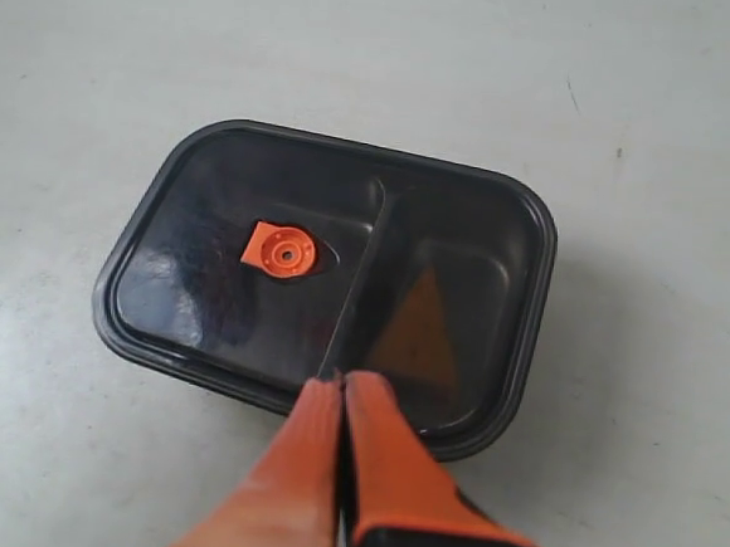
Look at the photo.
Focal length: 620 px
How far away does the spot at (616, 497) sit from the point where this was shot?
Around 317mm.
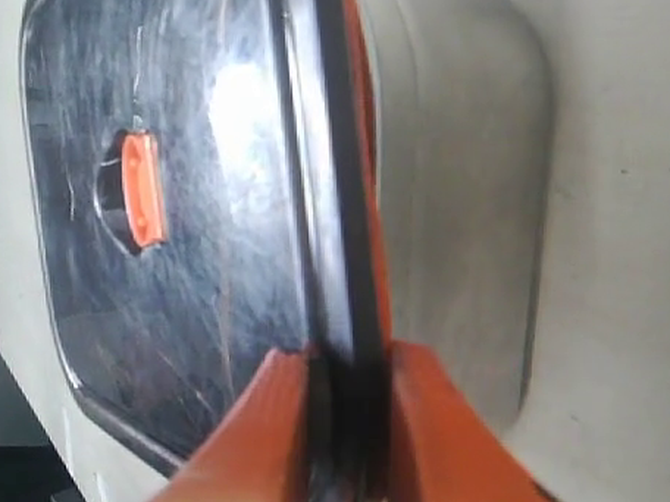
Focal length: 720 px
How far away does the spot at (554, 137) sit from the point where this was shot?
Around 168mm.
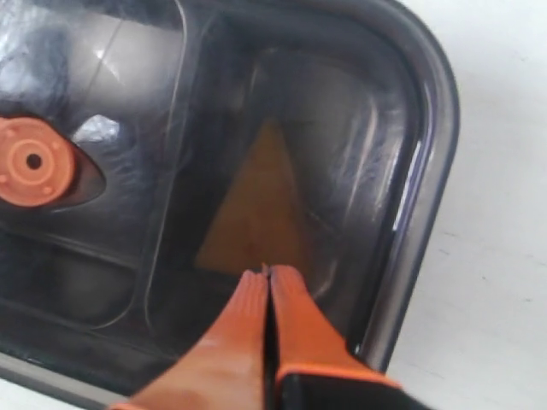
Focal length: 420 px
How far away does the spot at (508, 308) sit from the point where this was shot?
Around 194mm.
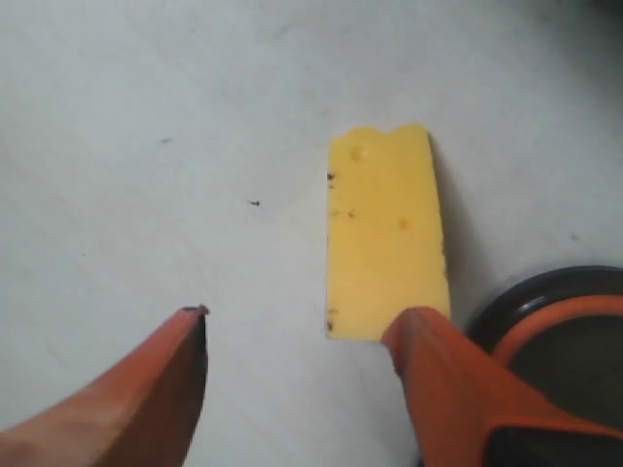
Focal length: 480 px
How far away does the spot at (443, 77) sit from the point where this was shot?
Around 149mm.
